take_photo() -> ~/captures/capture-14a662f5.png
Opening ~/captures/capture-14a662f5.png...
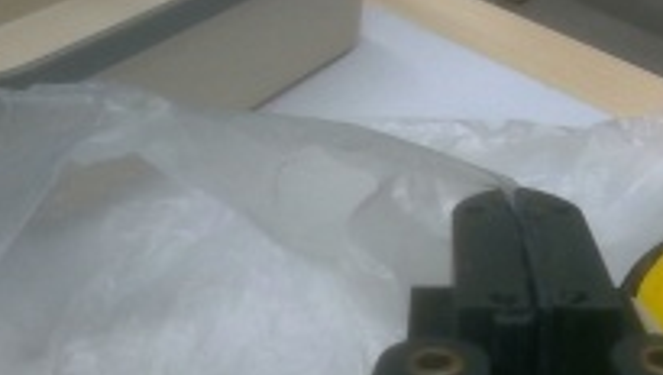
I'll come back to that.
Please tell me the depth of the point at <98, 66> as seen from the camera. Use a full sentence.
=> Seen from the camera, the point at <98, 66> lies at a depth of 31.4 cm.
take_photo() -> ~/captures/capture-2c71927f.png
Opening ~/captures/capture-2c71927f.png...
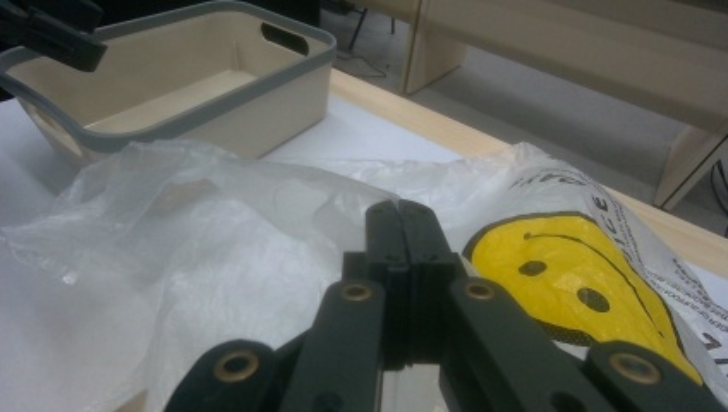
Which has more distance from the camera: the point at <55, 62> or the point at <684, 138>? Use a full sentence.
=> Between the point at <55, 62> and the point at <684, 138>, the one that lies farther from the camera is the point at <684, 138>.
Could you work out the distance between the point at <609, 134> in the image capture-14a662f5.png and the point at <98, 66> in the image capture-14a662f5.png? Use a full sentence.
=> The point at <609, 134> in the image capture-14a662f5.png and the point at <98, 66> in the image capture-14a662f5.png sit about 23.3 cm from each other.
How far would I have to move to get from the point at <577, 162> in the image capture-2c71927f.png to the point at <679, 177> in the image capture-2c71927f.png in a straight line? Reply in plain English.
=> Straight-line distance, the point at <577, 162> in the image capture-2c71927f.png to the point at <679, 177> in the image capture-2c71927f.png: 36.0 cm.
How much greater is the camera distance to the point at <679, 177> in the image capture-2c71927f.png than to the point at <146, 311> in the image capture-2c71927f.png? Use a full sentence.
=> The distance from the camera to the point at <679, 177> in the image capture-2c71927f.png exceeds that to the point at <146, 311> in the image capture-2c71927f.png by 115.8 cm.
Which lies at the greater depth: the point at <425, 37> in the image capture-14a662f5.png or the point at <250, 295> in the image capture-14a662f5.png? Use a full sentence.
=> Comparing the point at <250, 295> in the image capture-14a662f5.png and the point at <425, 37> in the image capture-14a662f5.png, the more distant object is the point at <425, 37> in the image capture-14a662f5.png.
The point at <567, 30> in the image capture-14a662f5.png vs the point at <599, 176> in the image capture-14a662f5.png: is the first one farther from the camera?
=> yes
